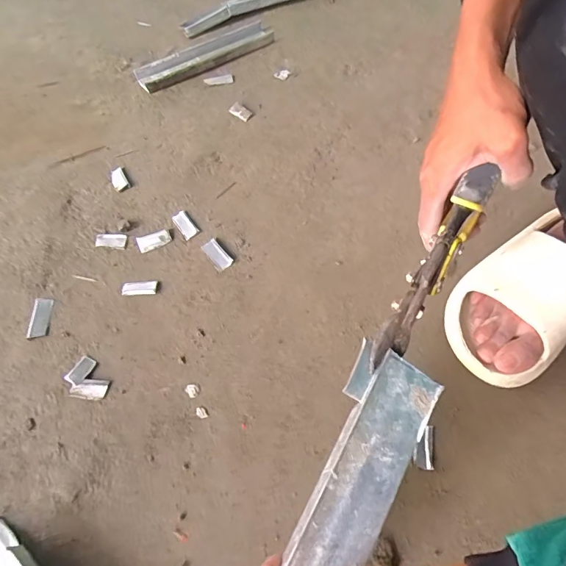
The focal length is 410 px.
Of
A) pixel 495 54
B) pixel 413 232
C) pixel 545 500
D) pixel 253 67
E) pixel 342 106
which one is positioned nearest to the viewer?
pixel 495 54

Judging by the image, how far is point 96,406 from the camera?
0.43m

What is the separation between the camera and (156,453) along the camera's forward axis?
40.6 centimetres

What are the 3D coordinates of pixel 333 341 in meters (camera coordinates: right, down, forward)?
(0.056, 0.065, 0.456)

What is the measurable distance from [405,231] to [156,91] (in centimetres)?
46.8

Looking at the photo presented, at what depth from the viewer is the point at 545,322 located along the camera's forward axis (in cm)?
38.9

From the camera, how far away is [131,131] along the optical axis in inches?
25.01

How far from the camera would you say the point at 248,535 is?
1.207ft

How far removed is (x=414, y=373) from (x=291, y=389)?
179mm

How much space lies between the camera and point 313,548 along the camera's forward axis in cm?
24.7

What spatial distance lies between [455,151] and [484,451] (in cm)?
28.1

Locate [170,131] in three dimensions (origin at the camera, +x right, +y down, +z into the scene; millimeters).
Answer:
(-172, -233, 629)

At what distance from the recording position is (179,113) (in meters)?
0.65

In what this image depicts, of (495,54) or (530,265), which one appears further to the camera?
(530,265)

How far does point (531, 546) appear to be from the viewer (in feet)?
0.72

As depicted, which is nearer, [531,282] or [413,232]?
[531,282]

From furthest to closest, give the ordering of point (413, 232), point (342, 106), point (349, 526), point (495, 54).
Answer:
point (342, 106) > point (413, 232) > point (495, 54) > point (349, 526)

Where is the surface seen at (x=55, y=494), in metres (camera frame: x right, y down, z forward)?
(-0.214, 0.198, 0.384)

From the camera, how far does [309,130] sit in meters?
0.61

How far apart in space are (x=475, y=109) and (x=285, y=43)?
1.763ft

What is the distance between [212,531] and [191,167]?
1.481 ft

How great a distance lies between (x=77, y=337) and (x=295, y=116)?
1.428 ft

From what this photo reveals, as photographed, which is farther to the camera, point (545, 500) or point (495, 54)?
point (545, 500)
